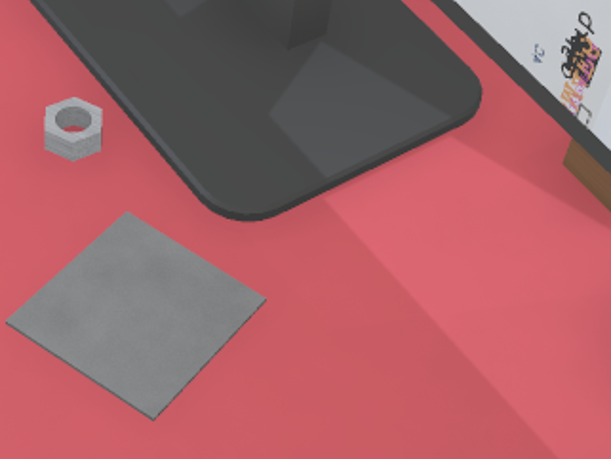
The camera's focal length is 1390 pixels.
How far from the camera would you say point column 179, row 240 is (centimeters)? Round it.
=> 65
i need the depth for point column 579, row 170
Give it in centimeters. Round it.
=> 70
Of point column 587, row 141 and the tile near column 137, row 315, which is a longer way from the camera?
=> tile near column 137, row 315
